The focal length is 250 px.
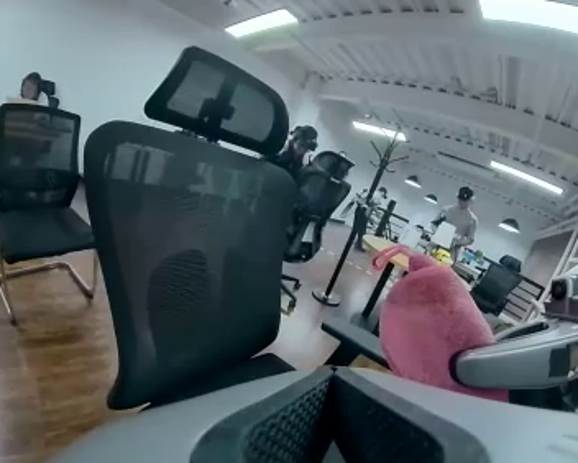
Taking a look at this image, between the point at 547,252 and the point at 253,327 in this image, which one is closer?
the point at 253,327

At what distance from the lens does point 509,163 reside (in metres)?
3.150

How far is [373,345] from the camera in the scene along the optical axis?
1.636ft

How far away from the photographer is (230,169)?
0.468 metres

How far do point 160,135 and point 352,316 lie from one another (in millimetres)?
2010

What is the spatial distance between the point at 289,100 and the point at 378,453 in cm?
519.2

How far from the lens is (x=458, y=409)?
5.5 centimetres

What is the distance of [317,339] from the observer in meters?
1.643

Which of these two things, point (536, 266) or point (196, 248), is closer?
point (196, 248)

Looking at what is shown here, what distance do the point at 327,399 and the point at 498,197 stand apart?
5.384 meters

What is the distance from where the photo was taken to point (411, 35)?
73.30 inches

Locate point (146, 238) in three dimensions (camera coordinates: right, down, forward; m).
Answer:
(-0.218, 0.009, 0.364)

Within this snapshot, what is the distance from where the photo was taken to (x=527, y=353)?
10.0 centimetres

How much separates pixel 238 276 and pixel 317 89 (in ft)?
16.616

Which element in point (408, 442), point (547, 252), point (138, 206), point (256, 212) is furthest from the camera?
point (547, 252)

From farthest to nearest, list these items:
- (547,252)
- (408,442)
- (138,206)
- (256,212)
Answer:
(547,252)
(256,212)
(138,206)
(408,442)

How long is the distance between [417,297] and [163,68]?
4.030m

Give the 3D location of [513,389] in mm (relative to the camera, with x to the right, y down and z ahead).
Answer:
(146, 105, 105)

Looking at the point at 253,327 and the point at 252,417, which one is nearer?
the point at 252,417

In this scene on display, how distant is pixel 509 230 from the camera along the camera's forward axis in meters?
3.564

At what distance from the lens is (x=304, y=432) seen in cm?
7.5

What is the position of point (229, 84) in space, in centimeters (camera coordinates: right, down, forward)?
(-11.6, -27.4, 43.6)

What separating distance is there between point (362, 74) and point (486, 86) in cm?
205.1
